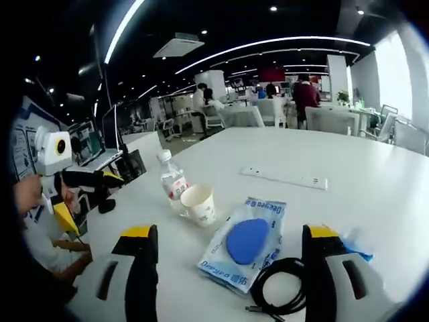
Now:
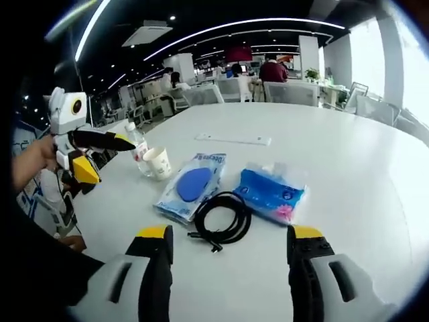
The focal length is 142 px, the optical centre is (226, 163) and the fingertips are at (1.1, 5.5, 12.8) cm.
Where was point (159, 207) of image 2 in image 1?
[204, 270]
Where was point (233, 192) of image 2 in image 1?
[302, 260]
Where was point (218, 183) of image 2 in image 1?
[279, 243]
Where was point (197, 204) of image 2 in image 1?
[256, 271]
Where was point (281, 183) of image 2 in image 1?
[352, 249]
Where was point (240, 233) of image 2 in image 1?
[304, 302]
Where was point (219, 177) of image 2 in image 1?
[280, 235]
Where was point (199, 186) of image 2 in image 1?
[255, 244]
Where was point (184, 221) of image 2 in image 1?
[240, 292]
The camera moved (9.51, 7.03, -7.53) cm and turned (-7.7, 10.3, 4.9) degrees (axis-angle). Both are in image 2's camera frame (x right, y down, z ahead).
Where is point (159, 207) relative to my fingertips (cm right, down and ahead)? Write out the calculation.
Match in image 1: (204, 270)
Lens distortion: too large to triangulate
Depth ~ 30.5 cm
Right of the camera ~ -16.3 cm
Down from the camera ~ 10.7 cm
From the fingertips = (right, down, depth) - fingertips = (-16.3, 10.7, 30.5) - (1.1, 5.5, 12.8) = (-17.4, 5.2, 17.7) cm
Is that point where the fingertips would close? no
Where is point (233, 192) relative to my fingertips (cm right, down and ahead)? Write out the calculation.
Match in image 1: (302, 260)
Lens distortion: too large to triangulate
Depth ~ 30.1 cm
Right of the camera ~ 1.6 cm
Down from the camera ~ 6.3 cm
From the fingertips = (right, down, depth) - fingertips = (1.6, 6.3, 30.1) - (1.1, 5.5, 12.8) = (0.5, 0.8, 17.3) cm
Is that point where the fingertips would close? no
